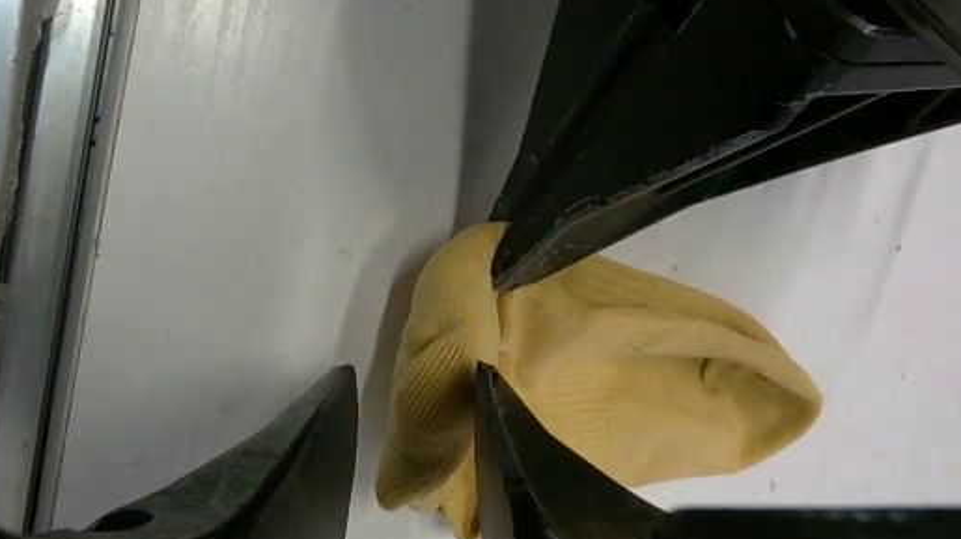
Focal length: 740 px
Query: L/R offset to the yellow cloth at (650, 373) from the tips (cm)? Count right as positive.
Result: 6.2
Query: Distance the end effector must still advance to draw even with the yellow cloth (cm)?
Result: 2.8
